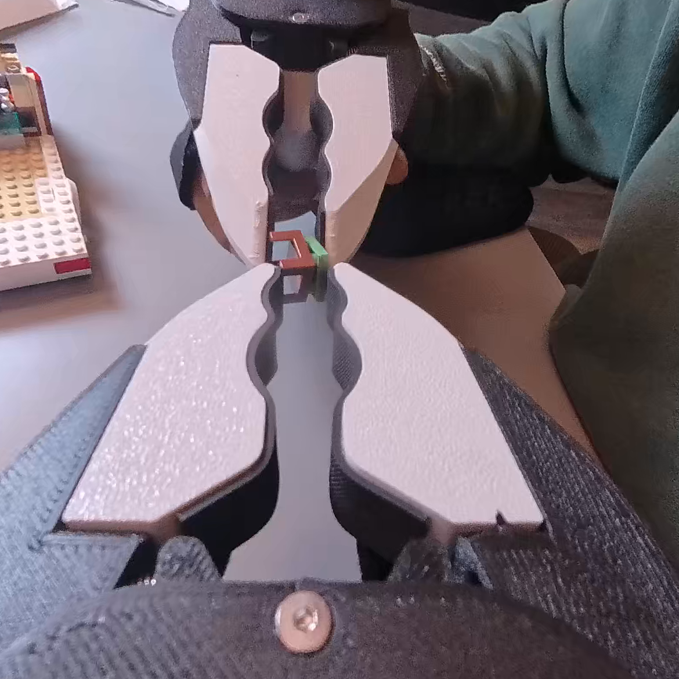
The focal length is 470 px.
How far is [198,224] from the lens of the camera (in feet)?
0.94

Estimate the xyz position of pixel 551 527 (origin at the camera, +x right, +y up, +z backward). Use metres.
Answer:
(0.028, -0.025, -0.068)

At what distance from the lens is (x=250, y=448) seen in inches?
2.93

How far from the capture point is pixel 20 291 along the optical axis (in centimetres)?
22.6

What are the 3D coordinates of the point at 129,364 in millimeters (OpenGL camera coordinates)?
(-41, -4, -88)

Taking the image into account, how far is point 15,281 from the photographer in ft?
0.71

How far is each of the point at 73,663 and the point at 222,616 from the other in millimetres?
15

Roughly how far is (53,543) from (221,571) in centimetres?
12.5

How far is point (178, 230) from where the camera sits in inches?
10.99

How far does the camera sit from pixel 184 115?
14.14 inches

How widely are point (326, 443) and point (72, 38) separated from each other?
0.45m

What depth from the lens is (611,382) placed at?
0.25 m

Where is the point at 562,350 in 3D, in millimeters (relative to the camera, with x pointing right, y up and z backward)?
(125, -4, -278)

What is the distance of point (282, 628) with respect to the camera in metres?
0.05

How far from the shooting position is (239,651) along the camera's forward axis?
0.05 metres
